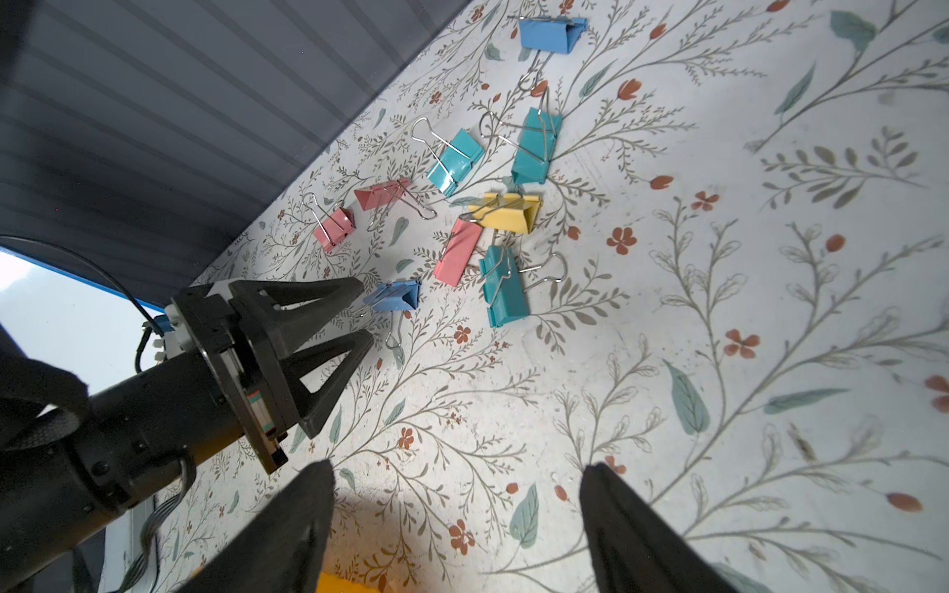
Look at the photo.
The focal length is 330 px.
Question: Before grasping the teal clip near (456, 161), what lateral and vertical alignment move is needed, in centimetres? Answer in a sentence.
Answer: To line the gripper up with the teal clip near (456, 161), it should move 0.6 cm to the left and 5.1 cm up.

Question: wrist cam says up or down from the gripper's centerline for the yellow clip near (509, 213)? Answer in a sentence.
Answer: In the gripper's camera frame, the direction toward the yellow clip near (509, 213) is up.

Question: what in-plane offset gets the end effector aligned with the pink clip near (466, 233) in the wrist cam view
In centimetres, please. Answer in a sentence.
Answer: Depth aside, aligning with the pink clip near (466, 233) needs a move of 0.3 cm to the right and 0.4 cm up.

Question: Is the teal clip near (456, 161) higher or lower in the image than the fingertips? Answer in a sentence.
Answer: In the image, the teal clip near (456, 161) appears higher than the fingertips.

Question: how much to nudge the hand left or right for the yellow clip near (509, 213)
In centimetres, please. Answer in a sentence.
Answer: The lateral move that lines the hand up with the yellow clip near (509, 213) is 3.4 cm to the right.

